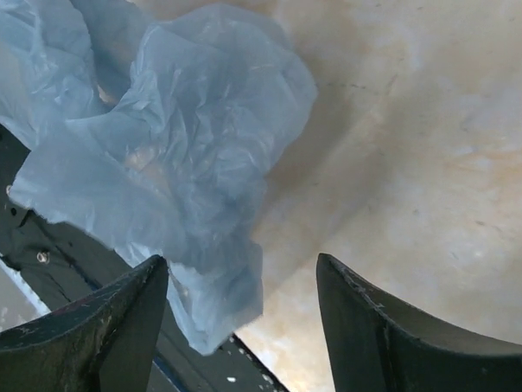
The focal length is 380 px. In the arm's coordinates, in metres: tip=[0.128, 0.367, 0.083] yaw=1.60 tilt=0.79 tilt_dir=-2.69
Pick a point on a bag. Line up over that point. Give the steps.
Bag: at (169, 164)
Spot straight below the gripper: (291, 227)
Offset right in the picture ≈ -0.031 m
Offset up in the picture ≈ 0.038 m
Picture right, in the arm's axes = (cos(yaw), sin(yaw)) = (cos(1.60), sin(1.60)) = (-0.029, 1.000)
Picture up, in the arm's axes = (-sin(yaw), cos(yaw)) = (-1.000, -0.029)
Move = offset right × picture right + offset up × picture up = -0.031 × (-0.029, 1.000) + 0.038 × (-1.000, -0.029) = (-0.037, -0.032) m
New position = tip + move = (0.128, 0.367) + (-0.037, -0.032) = (0.091, 0.335) m
Distance to move = √((-0.037)² + (-0.032)²) = 0.049 m
Lined up before moving (within 0.02 m)? 0.049 ≥ 0.02, so no
